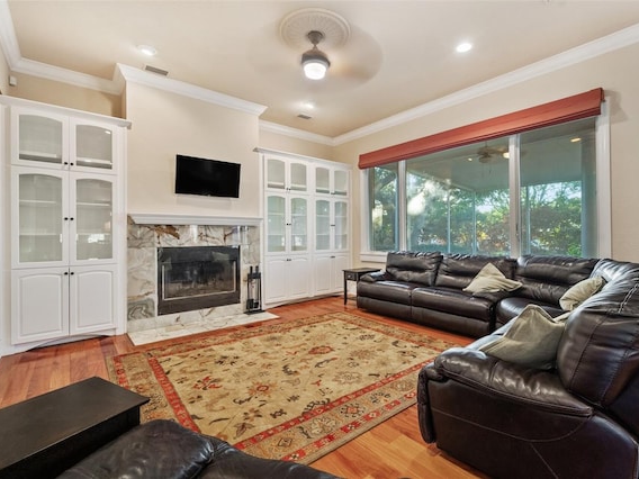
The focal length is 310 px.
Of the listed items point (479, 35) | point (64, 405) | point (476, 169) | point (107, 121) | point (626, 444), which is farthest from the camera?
point (476, 169)

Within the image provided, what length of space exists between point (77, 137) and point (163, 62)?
1.27m

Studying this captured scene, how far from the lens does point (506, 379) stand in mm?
1292

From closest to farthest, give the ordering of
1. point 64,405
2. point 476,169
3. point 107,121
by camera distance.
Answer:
point 64,405 → point 107,121 → point 476,169

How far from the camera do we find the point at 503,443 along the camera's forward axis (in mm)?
1295

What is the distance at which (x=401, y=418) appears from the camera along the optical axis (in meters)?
1.94

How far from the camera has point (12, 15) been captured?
9.64 ft

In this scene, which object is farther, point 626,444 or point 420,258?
point 420,258

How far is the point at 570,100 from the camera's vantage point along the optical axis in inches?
129

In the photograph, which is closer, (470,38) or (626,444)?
(626,444)

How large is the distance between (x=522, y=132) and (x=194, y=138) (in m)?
4.24

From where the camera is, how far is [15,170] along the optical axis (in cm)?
327

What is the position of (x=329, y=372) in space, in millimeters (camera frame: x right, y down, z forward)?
(86, 1102, 2593)

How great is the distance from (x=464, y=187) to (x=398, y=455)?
392cm

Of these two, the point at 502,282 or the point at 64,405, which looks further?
the point at 502,282

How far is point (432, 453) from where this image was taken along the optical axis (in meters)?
1.61

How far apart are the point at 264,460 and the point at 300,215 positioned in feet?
15.0

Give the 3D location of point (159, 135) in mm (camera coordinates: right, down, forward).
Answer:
(-2014, -1316, 4080)

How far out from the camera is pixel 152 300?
4019 millimetres

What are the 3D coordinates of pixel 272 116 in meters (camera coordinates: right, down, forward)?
(-0.77, -2.07, 5.31)

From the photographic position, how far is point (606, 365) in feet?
3.44

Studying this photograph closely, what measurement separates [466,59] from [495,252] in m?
2.46

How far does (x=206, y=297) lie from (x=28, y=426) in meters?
3.44
